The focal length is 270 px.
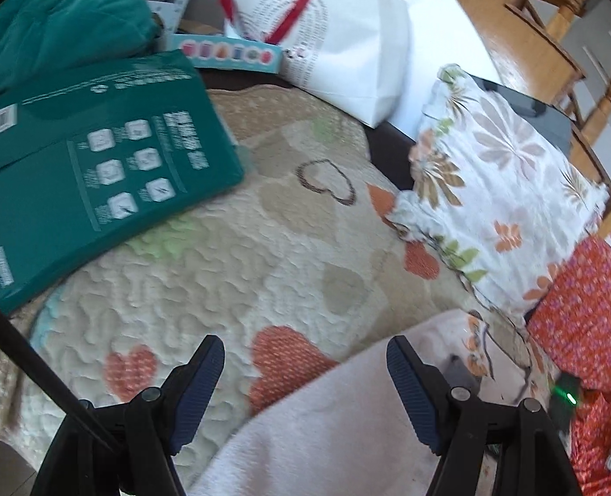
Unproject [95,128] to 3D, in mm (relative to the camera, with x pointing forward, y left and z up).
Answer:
(170, 188, 112)

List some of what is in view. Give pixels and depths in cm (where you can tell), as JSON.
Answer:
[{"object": "quilt", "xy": [222, 258], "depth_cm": 24.4}, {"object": "floral pillow", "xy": [498, 184], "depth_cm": 40.9}, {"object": "pale pink sweater", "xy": [354, 432], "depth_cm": 19.4}, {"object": "teal box", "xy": [82, 170]}, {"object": "white paper bag", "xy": [344, 38], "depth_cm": 39.2}]

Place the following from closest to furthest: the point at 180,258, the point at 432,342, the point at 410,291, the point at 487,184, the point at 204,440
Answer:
1. the point at 204,440
2. the point at 180,258
3. the point at 432,342
4. the point at 410,291
5. the point at 487,184

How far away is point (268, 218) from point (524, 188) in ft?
1.560

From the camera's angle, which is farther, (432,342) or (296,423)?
(432,342)

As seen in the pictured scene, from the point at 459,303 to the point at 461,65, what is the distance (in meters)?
0.580

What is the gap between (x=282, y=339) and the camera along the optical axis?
22.8 centimetres

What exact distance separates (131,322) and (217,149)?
0.196m

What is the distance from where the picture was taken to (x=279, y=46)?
38.3 centimetres

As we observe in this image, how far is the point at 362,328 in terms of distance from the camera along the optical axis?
0.277 m

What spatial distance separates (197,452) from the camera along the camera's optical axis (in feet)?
0.439

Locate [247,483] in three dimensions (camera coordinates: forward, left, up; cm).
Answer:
(13.2, 4.1, -16.4)

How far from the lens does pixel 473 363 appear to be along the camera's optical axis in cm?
32.9

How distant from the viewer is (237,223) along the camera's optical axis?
27.8cm

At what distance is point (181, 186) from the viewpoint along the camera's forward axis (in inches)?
9.19

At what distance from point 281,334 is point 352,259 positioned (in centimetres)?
15.0

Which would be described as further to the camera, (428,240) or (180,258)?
(428,240)

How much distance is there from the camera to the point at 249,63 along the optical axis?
1.212 ft
